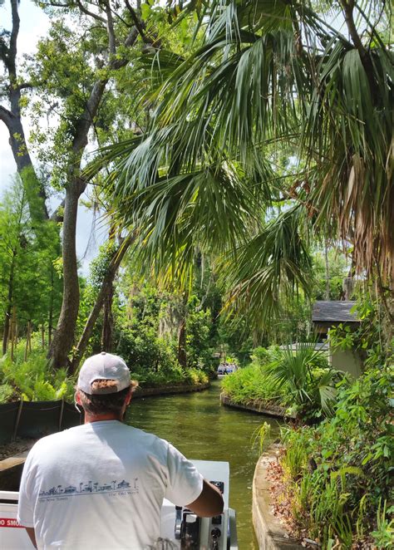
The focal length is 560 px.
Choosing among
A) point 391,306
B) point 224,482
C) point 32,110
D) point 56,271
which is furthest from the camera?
point 56,271

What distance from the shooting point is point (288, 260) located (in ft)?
22.4

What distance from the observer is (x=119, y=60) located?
46.3 feet

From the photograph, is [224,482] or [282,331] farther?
[282,331]

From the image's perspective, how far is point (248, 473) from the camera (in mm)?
9445

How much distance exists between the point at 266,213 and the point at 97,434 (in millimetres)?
5267

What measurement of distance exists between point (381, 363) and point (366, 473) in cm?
172

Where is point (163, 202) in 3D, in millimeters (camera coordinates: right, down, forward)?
(-322, -695, 5352)

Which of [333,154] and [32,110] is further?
[32,110]

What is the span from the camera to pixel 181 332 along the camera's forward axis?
32.5 metres

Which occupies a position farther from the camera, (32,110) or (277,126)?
(32,110)

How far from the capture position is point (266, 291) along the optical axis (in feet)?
22.7

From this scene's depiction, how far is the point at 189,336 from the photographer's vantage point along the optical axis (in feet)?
113

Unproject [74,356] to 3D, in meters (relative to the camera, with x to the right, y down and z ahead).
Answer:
(-3.58, 2.39, 16.36)

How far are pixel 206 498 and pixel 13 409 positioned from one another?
26.6ft

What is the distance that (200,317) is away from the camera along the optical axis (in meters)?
34.2

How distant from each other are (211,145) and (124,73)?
25.9ft

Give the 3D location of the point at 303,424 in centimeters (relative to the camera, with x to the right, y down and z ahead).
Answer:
(168, 235, 881)

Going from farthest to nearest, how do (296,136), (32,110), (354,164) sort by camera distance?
1. (32,110)
2. (296,136)
3. (354,164)

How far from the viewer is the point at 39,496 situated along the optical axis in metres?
1.92

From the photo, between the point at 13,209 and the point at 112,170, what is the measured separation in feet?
39.1

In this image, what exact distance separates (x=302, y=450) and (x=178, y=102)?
168 inches

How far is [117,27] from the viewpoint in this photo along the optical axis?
16.0 m
